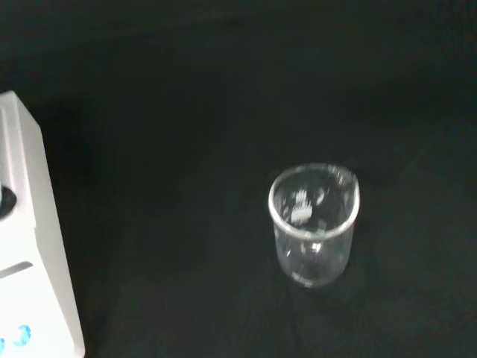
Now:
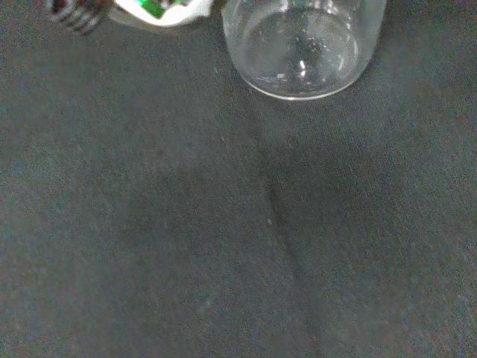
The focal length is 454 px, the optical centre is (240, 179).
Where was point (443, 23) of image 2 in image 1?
[382, 247]
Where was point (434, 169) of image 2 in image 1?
[371, 326]
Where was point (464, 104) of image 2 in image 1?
[388, 292]
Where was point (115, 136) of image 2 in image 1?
[216, 291]
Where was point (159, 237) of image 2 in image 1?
[237, 348]
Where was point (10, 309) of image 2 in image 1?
out of view
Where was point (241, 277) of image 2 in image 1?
out of view
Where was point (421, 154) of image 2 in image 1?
[365, 317]
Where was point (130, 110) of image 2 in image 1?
[223, 277]
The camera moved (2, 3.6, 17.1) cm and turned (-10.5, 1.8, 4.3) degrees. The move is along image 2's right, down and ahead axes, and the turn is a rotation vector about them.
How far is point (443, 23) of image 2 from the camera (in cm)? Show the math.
In image 1: (382, 247)
Lens distortion: small
Without the rotation = (382, 247) rotated by (10.5, -1.8, -4.3) degrees = (367, 153)
Parallax in y = 153 - 23 = 130 px
Pixels from centre = 153 - 179 = -26 px
Depth = (focal length · move down - pixels from centre · move ahead) / parallax = (454 · 3.6 - (-26) · 17.1) / 130 = (1634.4 - (-444.6)) / 130 = 2079 / 130 = 16.0 cm
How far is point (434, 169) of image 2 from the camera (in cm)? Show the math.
In image 1: (371, 326)
Lens distortion: small
Without the rotation = (371, 326) rotated by (10.5, -1.8, -4.3) degrees = (358, 228)
Parallax in x = 358 - 434 = -76 px
Pixels from centre = 358 - 240 = 118 px
Depth = (focal length · move right - pixels from centre · move ahead) / parallax = (454 · 2 - 118 · 17.1) / (-76) = (908 - 2017.8) / (-76) = -1109.8 / (-76) = 14.6 cm
